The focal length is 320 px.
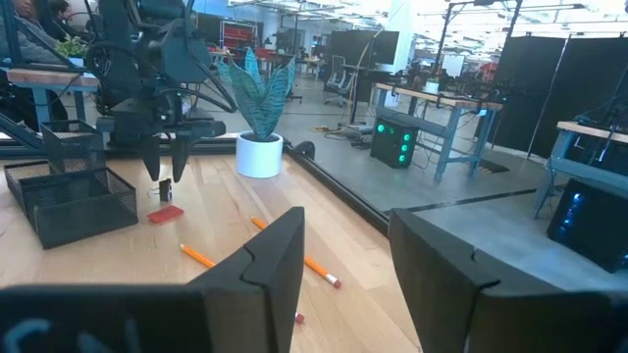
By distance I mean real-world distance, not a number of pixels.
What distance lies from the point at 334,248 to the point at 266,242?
38.3 cm

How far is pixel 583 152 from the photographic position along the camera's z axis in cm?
271.6

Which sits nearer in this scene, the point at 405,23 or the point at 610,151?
the point at 610,151

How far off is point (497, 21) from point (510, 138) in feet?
5.150

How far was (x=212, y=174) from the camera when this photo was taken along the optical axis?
65.0cm

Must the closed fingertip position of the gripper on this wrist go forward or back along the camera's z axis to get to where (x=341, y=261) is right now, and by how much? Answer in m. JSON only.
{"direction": "forward", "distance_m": 0.318}

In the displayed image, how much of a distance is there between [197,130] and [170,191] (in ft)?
0.416

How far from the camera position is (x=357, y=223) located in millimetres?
535

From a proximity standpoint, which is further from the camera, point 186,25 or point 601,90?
point 601,90

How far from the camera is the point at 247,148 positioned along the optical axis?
2.107 feet

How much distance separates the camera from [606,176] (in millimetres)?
2470

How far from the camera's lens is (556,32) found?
4.022 meters

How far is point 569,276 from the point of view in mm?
2148

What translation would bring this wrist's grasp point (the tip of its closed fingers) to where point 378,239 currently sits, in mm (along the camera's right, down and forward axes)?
(88, 79, 383)

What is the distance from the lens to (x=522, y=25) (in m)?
4.179

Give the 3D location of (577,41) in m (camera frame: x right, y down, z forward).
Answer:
(3.132, -1.603, 3.770)

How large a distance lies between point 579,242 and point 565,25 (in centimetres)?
294.7

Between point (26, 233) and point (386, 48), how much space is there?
164.37 inches

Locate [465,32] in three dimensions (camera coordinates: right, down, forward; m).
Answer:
(2.027, -1.922, 4.252)

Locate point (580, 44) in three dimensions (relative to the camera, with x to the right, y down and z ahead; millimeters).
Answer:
(3135, -1553, 3733)

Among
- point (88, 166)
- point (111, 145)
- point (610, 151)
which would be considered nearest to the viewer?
point (88, 166)

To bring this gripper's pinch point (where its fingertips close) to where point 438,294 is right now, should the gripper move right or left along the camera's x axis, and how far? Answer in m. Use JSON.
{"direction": "right", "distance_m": 0.018}

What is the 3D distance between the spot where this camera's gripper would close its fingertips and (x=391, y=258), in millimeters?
367

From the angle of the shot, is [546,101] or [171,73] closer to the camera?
[171,73]

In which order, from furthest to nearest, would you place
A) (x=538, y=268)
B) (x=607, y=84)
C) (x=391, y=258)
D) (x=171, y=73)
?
(x=607, y=84), (x=538, y=268), (x=391, y=258), (x=171, y=73)

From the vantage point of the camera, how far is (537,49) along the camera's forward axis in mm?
4088

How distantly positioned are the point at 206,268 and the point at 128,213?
15.5 cm
